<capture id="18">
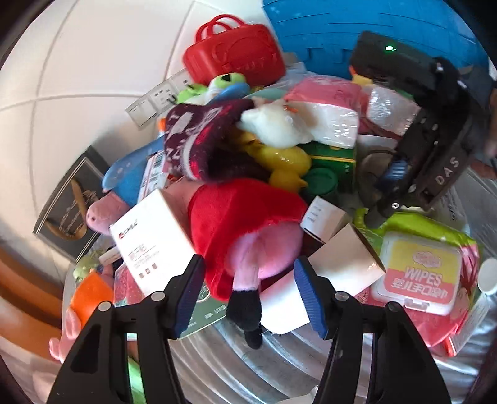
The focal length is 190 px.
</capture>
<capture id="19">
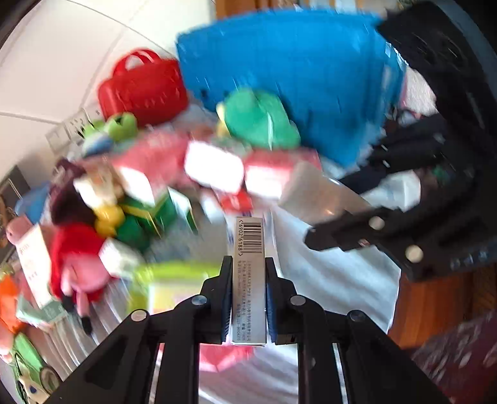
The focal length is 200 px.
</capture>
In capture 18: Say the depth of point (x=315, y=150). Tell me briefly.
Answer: Around 7.9 inches.
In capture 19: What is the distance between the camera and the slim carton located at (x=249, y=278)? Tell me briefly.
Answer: Around 3.6 inches.
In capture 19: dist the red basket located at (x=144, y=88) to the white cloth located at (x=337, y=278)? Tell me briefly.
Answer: Somewhere around 26.6 inches.
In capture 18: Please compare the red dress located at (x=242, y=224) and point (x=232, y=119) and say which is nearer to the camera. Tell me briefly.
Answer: Pretty sure it's the red dress located at (x=242, y=224).
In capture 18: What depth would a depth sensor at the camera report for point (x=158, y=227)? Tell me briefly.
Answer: It's 6.6 inches away.
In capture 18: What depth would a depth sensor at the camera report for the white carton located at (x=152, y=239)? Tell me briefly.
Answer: The white carton located at (x=152, y=239) sits about 6.5 inches away.
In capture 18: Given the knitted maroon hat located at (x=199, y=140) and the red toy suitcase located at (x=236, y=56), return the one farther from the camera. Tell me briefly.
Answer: It's the red toy suitcase.
